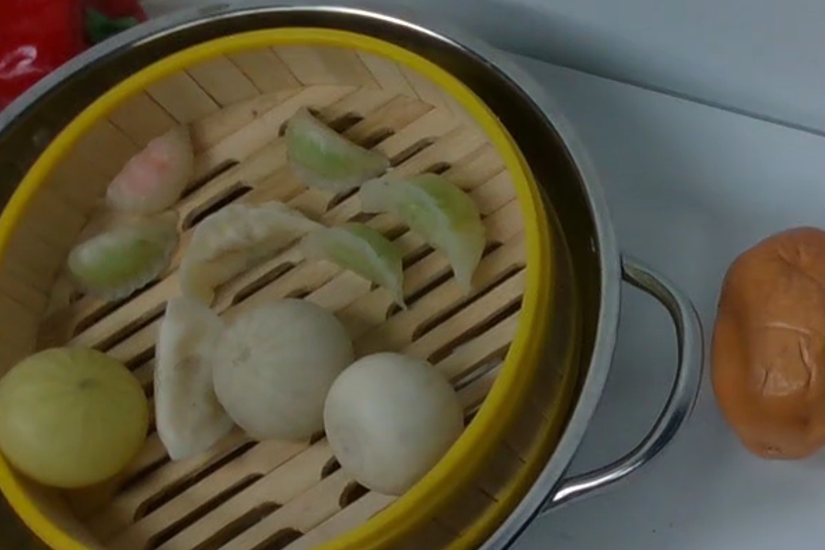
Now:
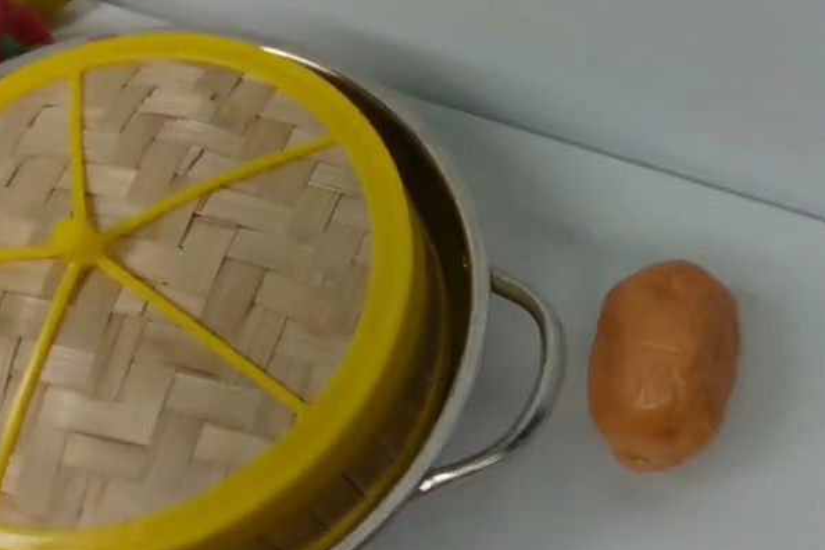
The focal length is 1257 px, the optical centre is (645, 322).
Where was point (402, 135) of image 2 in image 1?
[522, 109]
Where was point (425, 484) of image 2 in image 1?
[560, 492]
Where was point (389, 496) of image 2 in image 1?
[522, 503]
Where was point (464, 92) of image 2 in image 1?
[580, 50]
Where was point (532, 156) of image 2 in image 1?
[654, 117]
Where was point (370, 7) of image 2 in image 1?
out of view
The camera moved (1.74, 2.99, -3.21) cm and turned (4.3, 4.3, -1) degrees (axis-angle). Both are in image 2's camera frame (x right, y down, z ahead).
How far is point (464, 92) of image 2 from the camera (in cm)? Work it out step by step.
Same point in image 1: (580, 50)
Lens distortion: small
Without the rotation = (580, 50) rotated by (-4.3, -4.3, 1) degrees = (490, 144)
Shift in y = 144 - 92 = 52 px
Pixels from centre = 144 - 322 = -178 px
Depth = (focal length · move down - pixels from centre · move ahead) / shift = (1257 · 2.99 - (-178) · (-3.21)) / 52 = (3758.43 - 571.38) / 52 = 3187.05 / 52 = 61.3 cm
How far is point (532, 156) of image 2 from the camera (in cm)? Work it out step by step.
Same point in image 1: (654, 117)
Lens distortion: small
Without the rotation = (654, 117) rotated by (-4.3, -4.3, 1) degrees = (563, 212)
Shift in y = 212 - 156 = 56 px
Pixels from centre = 212 - 322 = -110 px
Depth = (focal length · move down - pixels from centre · move ahead) / shift = (1257 · 2.99 - (-110) · (-3.21)) / 56 = (3758.43 - 353.1) / 56 = 3405.33 / 56 = 60.8 cm
